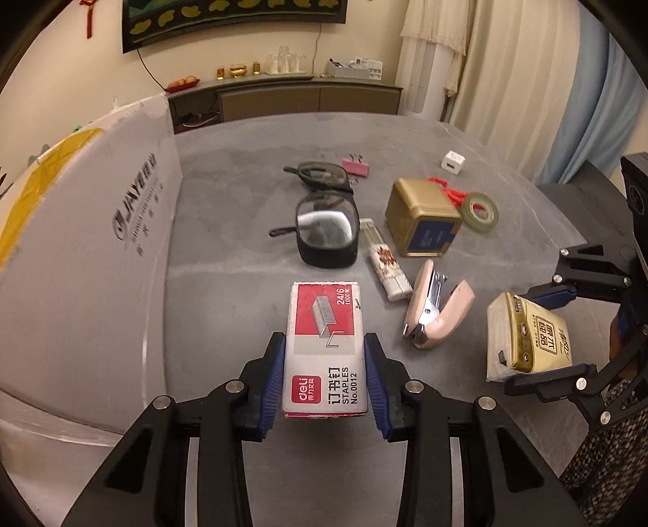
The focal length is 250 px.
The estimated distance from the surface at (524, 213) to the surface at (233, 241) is 40.9cm.
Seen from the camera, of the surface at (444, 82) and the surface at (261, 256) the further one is the surface at (444, 82).
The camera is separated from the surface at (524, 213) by 28.9cm.
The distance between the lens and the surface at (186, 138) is 37.4cm.
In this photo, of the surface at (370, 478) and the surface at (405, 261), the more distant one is the surface at (405, 261).
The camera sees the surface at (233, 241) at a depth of 20.3cm.
